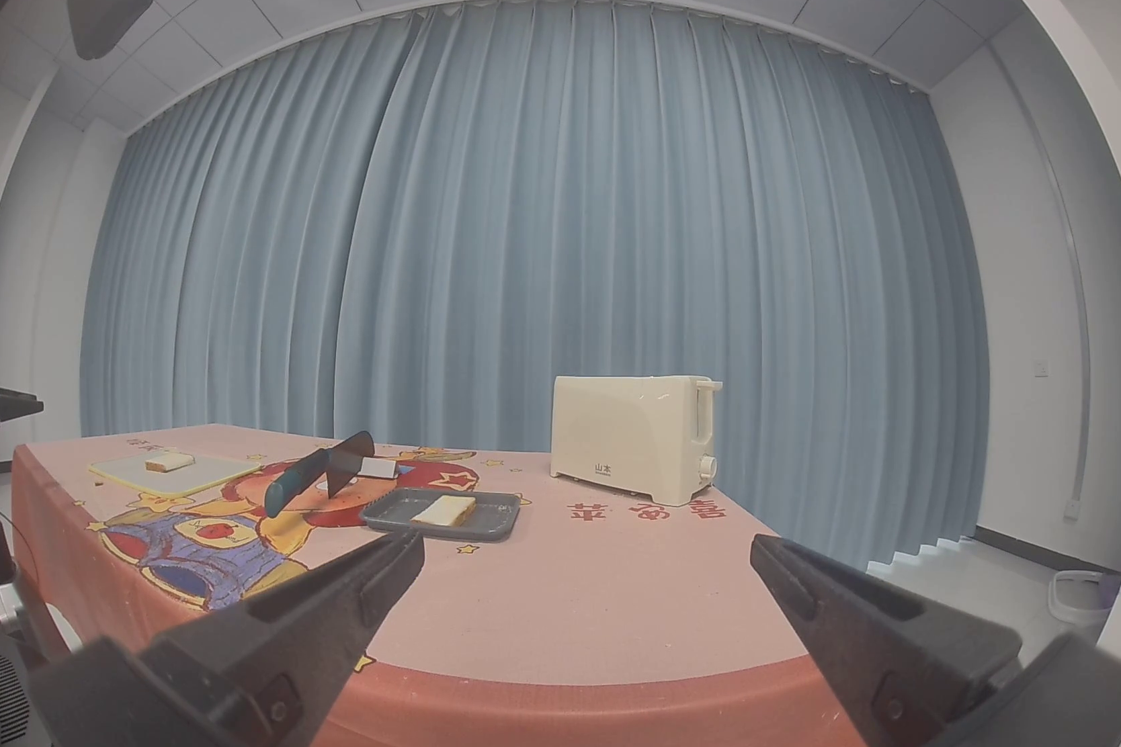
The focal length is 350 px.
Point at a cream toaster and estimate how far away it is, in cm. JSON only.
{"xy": [641, 436], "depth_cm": 43.8}
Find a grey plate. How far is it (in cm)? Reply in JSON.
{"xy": [493, 515], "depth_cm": 35.4}
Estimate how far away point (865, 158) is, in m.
1.299
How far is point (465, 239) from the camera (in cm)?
122.8
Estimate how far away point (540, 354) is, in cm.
121.6
